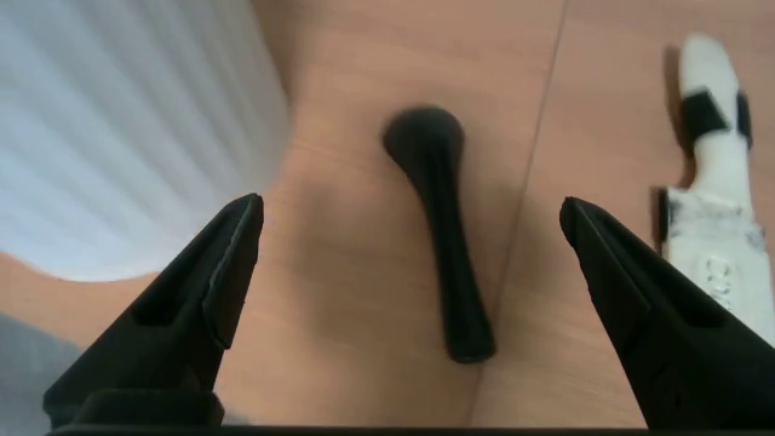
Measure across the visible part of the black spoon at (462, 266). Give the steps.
Physical size ≈ 13.3 cm
Edge pixels: (413, 108), (490, 357)
Size in pixels = √((490 − 413)² + (357 − 108)²) = 261 px
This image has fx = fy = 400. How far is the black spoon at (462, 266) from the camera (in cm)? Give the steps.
Depth = focal length × physical size / size in pixels = 400 × 13.3 / 261 = 20.4 cm
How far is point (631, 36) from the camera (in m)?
0.281
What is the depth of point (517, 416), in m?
0.162
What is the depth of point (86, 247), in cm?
17.5
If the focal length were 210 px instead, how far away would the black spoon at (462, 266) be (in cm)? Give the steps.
Depth = focal length × physical size / size in pixels = 210 × 13.3 / 261 = 10.7 cm
